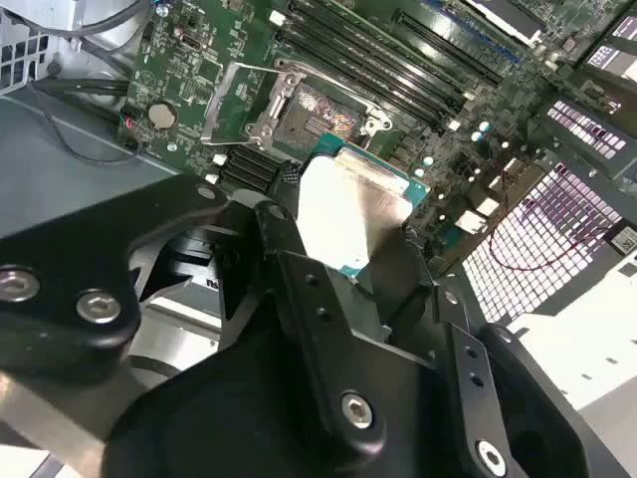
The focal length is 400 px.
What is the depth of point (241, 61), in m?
0.290
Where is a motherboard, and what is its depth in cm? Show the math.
Location: (436, 85)
Edges: (120, 123), (531, 123)
Span in the image = 531 - 120 = 411 px
Real span ≈ 32.0 cm
Depth = focal length × real span / span in the image = 400 × 32.0 / 411 = 31.1 cm
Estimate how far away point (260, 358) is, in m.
0.071
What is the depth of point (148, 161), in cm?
33.0
